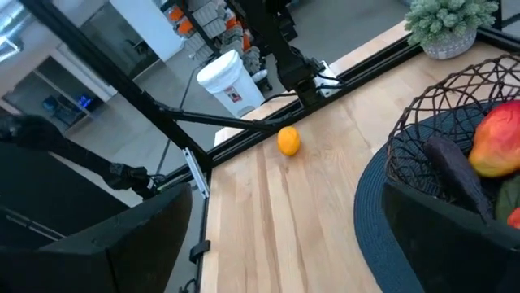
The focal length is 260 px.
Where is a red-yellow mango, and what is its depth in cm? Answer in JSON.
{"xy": [497, 141], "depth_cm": 33.2}
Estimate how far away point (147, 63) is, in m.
5.391
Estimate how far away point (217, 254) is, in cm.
56.5
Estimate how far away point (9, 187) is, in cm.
172.7
